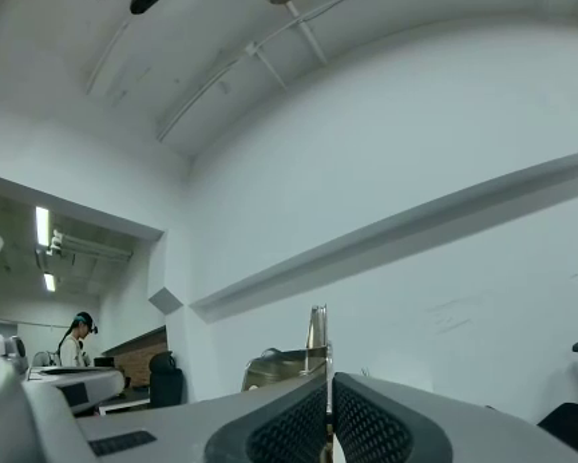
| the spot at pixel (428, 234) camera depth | 82.8 centimeters. |
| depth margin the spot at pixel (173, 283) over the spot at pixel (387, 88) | 48.4 centimeters. |
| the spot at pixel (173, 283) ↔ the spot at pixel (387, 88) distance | 209.1 centimeters. |
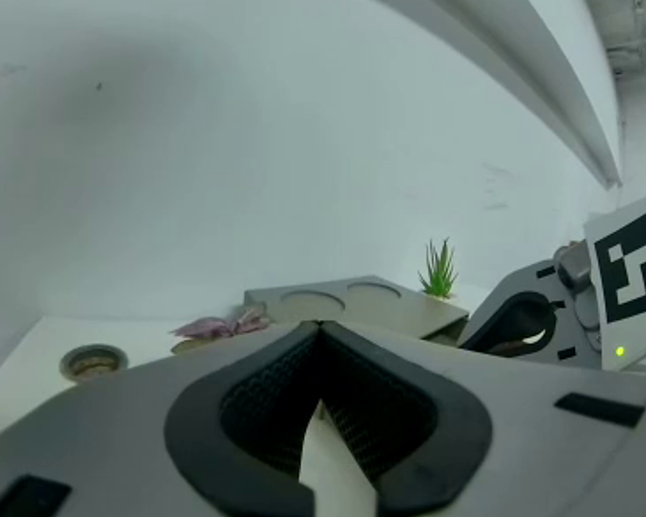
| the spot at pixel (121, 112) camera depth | 23.9 centimeters. |
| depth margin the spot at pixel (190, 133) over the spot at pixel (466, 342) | 6.5 centimeters. |
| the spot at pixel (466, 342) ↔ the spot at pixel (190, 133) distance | 37.5 centimeters. |
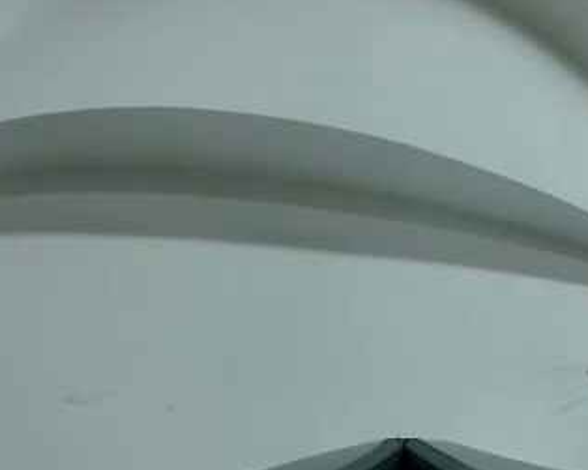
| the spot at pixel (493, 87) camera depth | 69.4 centimeters. |
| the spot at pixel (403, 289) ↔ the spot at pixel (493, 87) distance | 70.0 centimeters. |
